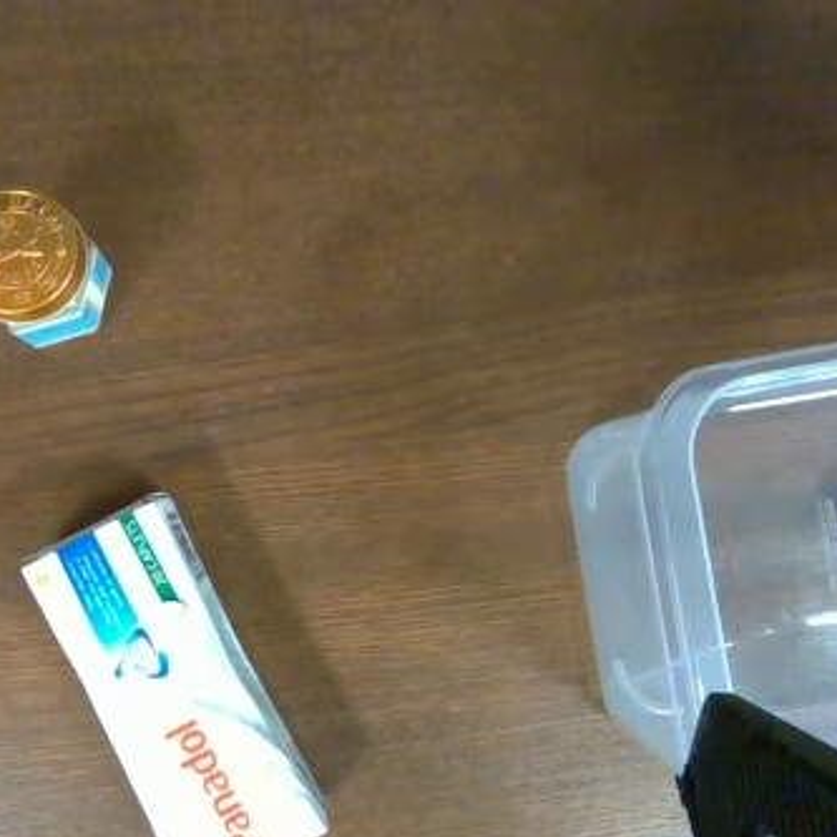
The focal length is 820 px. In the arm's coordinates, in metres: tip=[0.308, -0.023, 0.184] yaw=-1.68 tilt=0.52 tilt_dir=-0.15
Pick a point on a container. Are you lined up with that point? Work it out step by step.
Container: at (755, 491)
Spot straight below the gripper: (285, 588)
Offset right in the picture ~ 0.171 m
Offset up in the picture ~ 0.036 m
Picture right, in the arm's axes = (cos(yaw), sin(yaw)) = (cos(-1.68), sin(-1.68)) = (-0.109, -0.994)
Picture up, in the arm's axes = (-sin(yaw), cos(yaw)) = (0.994, -0.109)
Move = offset right * picture right + offset up * picture up = 0.171 * (-0.109, -0.994) + 0.036 * (0.994, -0.109) = (0.017, -0.174) m
Target = tip + move = (0.308, -0.023) + (0.017, -0.174) = (0.325, -0.197) m
Length of the move = sqrt(0.017**2 + (-0.174)**2) = 0.175 m
Lined up (within 0.02 m)? 0.175 >= 0.02, so no
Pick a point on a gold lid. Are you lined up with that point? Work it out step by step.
Gold lid: at (16, 247)
Spot straight below the gripper: (285, 588)
Offset right in the picture ~ -0.082 m
Offset up in the picture ~ 0.104 m
Picture right, in the arm's axes = (cos(yaw), sin(yaw)) = (cos(-1.68), sin(-1.68)) = (-0.109, -0.994)
Picture up, in the arm's axes = (-sin(yaw), cos(yaw)) = (0.994, -0.109)
Move = offset right * picture right + offset up * picture up = -0.082 * (-0.109, -0.994) + 0.104 * (0.994, -0.109) = (0.112, 0.070) m
Target = tip + move = (0.308, -0.023) + (0.112, 0.070) = (0.420, 0.047) m
Length of the move = sqrt(0.112**2 + 0.070**2) = 0.132 m
Lined up (within 0.02 m)? 0.132 >= 0.02, so no
